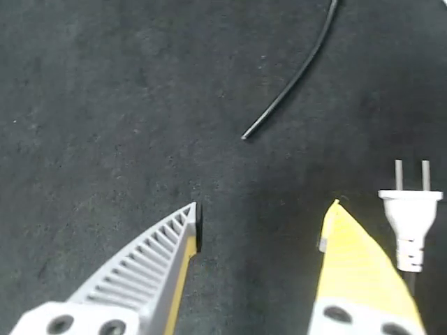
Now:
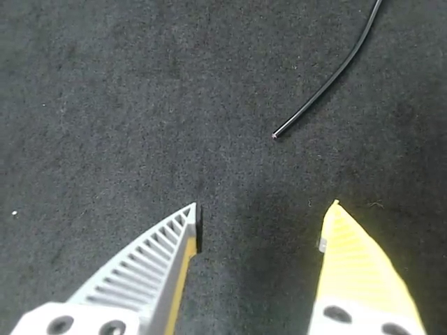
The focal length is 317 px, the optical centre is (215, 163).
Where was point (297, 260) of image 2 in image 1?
[272, 256]
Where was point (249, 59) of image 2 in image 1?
[215, 62]
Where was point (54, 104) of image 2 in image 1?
[25, 120]
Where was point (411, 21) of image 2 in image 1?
[372, 12]
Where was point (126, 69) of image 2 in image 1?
[94, 80]
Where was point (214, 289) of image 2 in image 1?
[196, 289]
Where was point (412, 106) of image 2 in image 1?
[375, 99]
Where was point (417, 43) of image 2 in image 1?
[378, 35]
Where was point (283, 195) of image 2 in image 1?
[256, 194]
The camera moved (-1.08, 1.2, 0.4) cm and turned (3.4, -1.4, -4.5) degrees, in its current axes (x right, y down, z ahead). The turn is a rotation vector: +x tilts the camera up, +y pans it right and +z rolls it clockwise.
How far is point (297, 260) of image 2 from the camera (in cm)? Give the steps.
Same point in image 1: (272, 256)
Lens distortion: small
Without the rotation = (272, 256) rotated by (-3.4, 1.4, 4.5) degrees = (273, 282)
Parallax in x = 273 − 297 = -24 px
Pixels from centre = 273 − 215 = 58 px
Depth = (focal length × move right − pixels from centre × move ahead) / parallax = (317 × (-1.08) − 58 × 0.4) / (-24) = (-342.36 − 23.2) / (-24) = -365.56 / (-24) = 15.2 cm
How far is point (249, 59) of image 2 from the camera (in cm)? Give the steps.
Same point in image 1: (215, 62)
Lens distortion: small
Without the rotation = (215, 62) rotated by (-3.4, 1.4, 4.5) degrees = (230, 83)
Parallax in y = 83 − 59 = 24 px
Pixels from centre = 83 − 163 = -80 px
Depth = (focal length × move down − pixels from centre × move ahead) / parallax = (317 × 1.2 − (-80) × 0.4) / 24 = (380.4 − (-32)) / 24 = 412.4 / 24 = 17.2 cm
